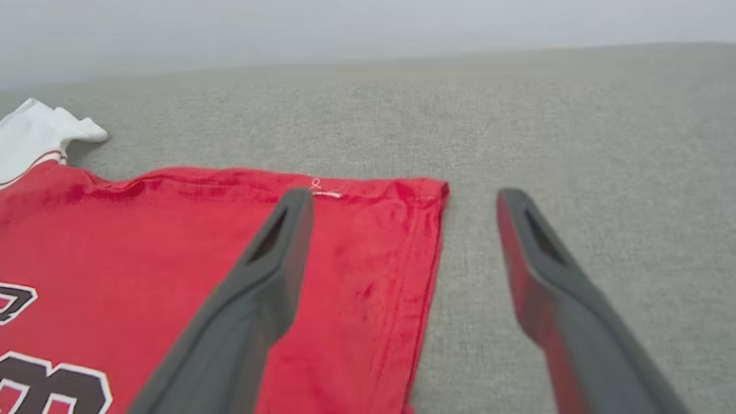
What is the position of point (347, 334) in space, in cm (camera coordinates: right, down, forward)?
(-0.9, 6.0, 22.4)

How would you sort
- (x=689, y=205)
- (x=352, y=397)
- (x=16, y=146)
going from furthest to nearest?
(x=16, y=146)
(x=689, y=205)
(x=352, y=397)

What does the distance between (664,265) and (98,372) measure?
0.288m

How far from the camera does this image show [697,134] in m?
0.291

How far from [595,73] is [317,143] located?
0.229 metres

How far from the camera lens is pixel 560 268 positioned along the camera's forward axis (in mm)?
81

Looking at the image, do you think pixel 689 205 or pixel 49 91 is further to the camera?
pixel 49 91

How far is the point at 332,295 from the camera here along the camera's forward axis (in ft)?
0.791

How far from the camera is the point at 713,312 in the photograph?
0.210 m

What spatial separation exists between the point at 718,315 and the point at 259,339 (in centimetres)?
22.7

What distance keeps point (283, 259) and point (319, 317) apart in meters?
0.154

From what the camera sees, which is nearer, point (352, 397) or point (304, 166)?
point (352, 397)

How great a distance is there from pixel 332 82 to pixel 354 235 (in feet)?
0.616

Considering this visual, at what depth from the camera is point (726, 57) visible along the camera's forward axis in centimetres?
35.7

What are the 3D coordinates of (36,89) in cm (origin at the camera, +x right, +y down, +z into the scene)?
(-36.0, -12.8, 51.1)

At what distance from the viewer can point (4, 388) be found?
241 millimetres

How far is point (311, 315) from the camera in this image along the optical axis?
23.5 centimetres

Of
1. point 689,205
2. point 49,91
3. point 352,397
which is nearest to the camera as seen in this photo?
point 352,397

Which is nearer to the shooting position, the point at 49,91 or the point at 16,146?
the point at 16,146

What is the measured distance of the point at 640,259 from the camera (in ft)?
0.766

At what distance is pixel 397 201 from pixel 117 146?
0.786 feet

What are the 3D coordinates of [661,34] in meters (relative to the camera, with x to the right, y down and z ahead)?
(0.348, -0.204, 0.510)

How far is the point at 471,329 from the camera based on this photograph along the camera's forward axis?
22.2cm
